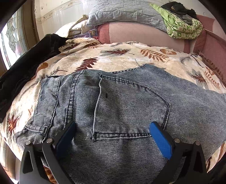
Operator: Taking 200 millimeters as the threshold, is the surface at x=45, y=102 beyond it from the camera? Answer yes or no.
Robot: no
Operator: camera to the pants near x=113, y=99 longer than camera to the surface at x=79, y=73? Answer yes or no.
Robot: no
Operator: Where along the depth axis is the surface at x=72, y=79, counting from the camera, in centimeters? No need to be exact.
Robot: about 14 centimeters
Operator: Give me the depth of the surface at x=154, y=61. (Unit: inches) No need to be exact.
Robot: about 11 inches
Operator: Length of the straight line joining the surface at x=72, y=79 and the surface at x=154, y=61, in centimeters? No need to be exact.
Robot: about 29 centimeters
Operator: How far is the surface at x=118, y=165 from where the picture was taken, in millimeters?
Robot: about 67 millimeters
